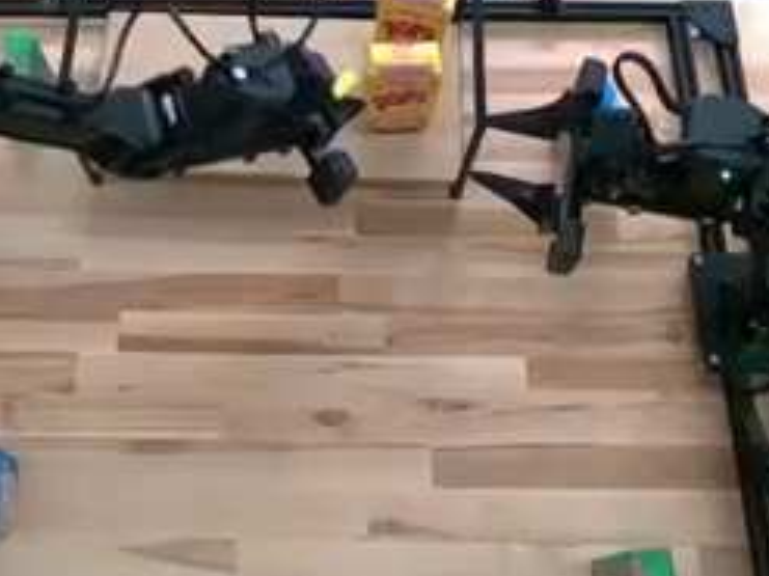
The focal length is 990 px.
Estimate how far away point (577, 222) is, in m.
0.792
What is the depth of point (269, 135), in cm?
92.5
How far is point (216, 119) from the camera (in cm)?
85.8
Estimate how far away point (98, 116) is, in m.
0.824
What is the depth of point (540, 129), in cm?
86.5
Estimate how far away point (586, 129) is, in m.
0.845
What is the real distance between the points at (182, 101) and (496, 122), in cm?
27.4
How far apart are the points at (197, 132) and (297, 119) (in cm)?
10.9
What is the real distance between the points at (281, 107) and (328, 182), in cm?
8.2
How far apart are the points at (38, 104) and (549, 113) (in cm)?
42.1
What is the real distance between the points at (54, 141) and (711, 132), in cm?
51.1
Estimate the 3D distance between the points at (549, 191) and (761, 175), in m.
0.160
